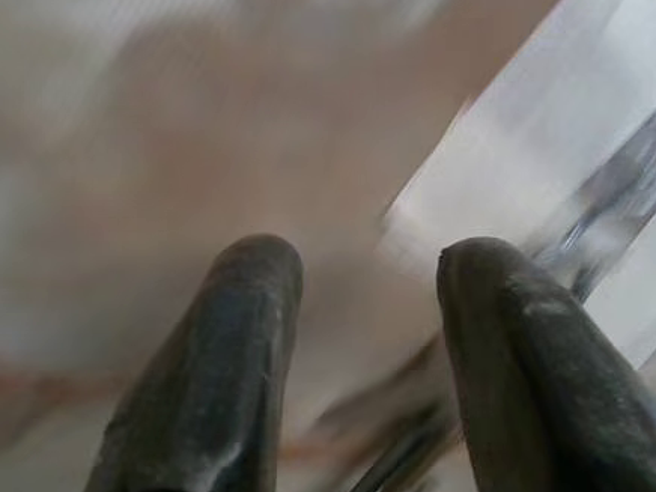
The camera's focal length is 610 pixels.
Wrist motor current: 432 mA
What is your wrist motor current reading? 432 mA
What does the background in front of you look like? It is a blurry brownish and greyish area, with a whitish patch on the right.
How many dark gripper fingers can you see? I can see two dark gripper fingers.
Based on this photo, what's the distance between pixel 51,17 and pixel 259,336? Report lengths in cm. 6.6 cm.
Give me the depth of pixel 51,17. Report lengths in cm. 9.6 cm.
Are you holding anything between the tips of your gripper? No, there is nothing held between my fingertips.
Camera distance of the spot @ 384,468? Report lengths in cm. 15.1 cm.
Pixel 59,247 from the spot @ 384,468, distance? Report lengths in cm. 9.4 cm.
